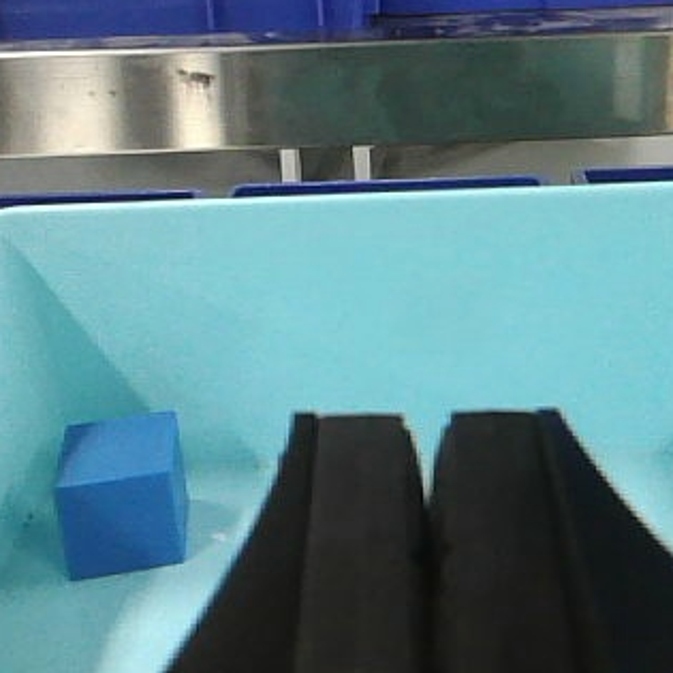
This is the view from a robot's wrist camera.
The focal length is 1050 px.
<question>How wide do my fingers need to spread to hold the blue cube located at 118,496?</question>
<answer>3.7 cm.</answer>
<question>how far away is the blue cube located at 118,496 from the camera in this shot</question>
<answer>31.7 cm.</answer>
